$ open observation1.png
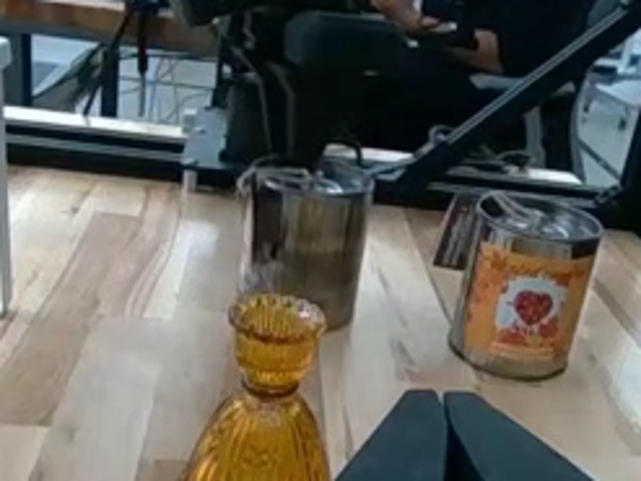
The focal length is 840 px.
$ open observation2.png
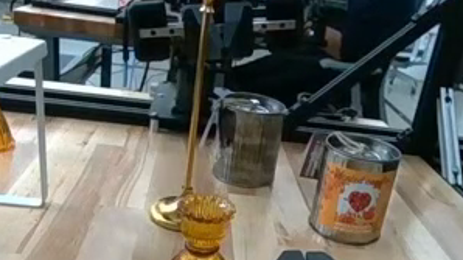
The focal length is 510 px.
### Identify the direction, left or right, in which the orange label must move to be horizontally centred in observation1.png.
left

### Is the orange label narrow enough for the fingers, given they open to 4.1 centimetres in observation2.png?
no

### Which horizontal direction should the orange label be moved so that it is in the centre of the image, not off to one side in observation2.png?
left

